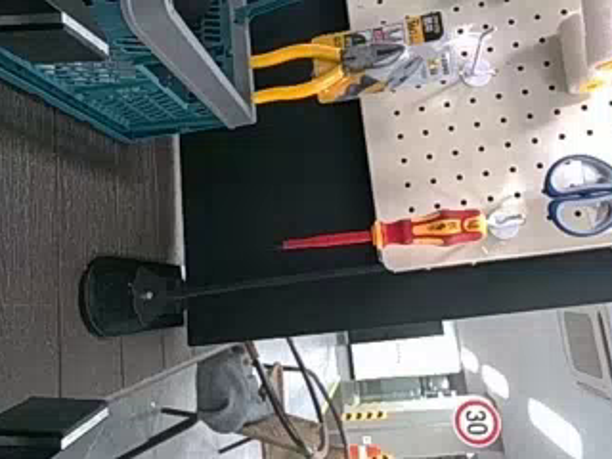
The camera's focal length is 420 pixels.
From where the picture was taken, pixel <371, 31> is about 41.5 centimeters away.
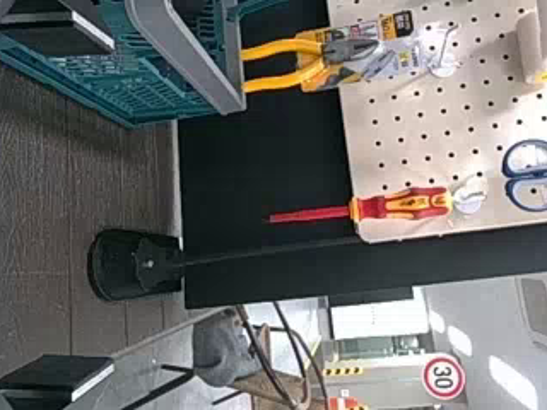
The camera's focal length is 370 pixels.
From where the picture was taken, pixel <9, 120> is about 31.8 centimeters away.
